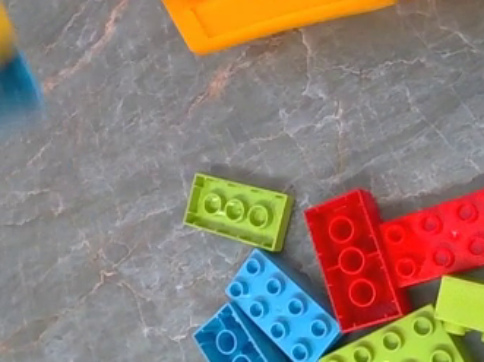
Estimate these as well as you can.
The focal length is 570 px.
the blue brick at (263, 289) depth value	304 millimetres
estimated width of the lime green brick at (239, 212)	32 millimetres
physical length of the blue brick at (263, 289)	61 millimetres
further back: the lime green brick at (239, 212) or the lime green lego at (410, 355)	the lime green brick
